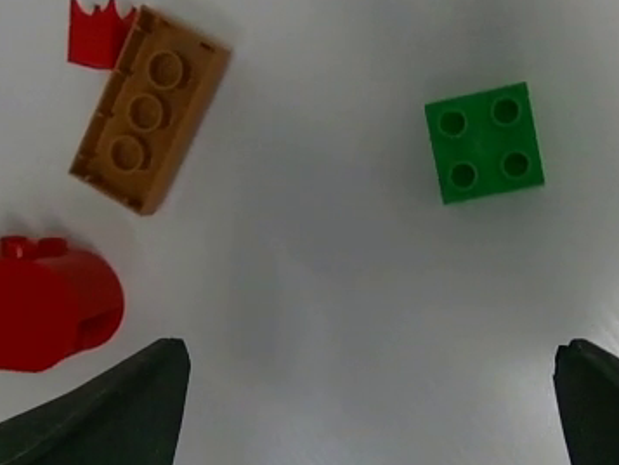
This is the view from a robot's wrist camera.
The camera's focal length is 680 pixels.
estimated depth of the orange-brown plate (mm) = 245
distance between the surface at (175, 209) and the surface at (593, 280) (mm) = 147
viewer distance to the red rounded brick (mm) = 235
the surface at (429, 394) z distance from camera (mm) = 233
green square brick (x, y) = (484, 143)
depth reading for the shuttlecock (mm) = not in the image
